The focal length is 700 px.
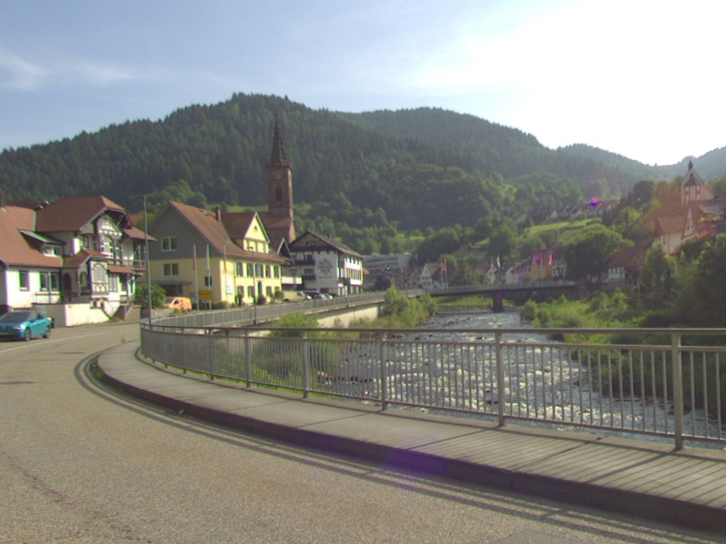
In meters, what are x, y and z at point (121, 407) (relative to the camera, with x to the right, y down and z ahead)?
(-4.68, 2.62, 14.49)

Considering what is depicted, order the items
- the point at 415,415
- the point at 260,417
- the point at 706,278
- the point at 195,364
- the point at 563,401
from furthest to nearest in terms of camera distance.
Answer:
1. the point at 706,278
2. the point at 195,364
3. the point at 260,417
4. the point at 415,415
5. the point at 563,401

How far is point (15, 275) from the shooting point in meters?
56.9

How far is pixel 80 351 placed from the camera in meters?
35.6

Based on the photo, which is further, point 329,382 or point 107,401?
point 107,401

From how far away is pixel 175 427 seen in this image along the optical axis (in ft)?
38.1

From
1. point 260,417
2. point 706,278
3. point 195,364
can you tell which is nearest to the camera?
point 260,417

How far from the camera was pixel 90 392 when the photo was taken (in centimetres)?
1809

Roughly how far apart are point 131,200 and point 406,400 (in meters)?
23.4

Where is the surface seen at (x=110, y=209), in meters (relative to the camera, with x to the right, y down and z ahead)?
(-21.94, -5.25, 66.25)

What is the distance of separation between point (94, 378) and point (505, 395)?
16.4 m

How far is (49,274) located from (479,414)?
58437 mm

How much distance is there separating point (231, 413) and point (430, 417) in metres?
3.52

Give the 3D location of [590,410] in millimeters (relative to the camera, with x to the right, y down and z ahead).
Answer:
(2482, 1460, 7251)

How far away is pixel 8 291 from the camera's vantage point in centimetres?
5610

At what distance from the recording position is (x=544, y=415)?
25.7 ft

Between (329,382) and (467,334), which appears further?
(329,382)

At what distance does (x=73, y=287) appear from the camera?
63.3 metres

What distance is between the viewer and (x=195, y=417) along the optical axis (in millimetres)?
12268

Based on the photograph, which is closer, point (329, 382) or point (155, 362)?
point (329, 382)

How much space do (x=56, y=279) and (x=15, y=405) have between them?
50.2m

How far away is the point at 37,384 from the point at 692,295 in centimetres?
4883

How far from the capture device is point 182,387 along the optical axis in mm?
15923
